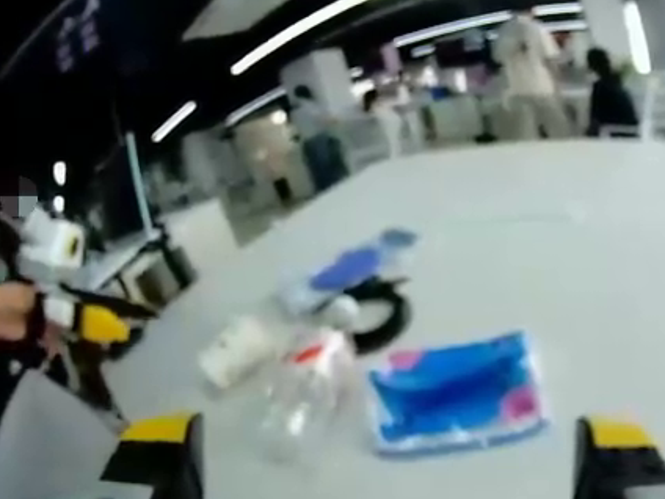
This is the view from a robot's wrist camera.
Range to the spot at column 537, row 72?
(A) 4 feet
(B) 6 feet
B
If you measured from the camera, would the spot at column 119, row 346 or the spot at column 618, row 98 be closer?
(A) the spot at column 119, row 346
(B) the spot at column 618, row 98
A
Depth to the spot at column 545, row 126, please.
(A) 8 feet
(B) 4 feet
A
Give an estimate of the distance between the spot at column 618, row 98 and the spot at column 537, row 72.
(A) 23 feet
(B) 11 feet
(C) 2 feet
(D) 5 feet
C
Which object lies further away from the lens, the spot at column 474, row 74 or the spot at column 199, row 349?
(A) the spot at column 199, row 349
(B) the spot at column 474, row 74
B
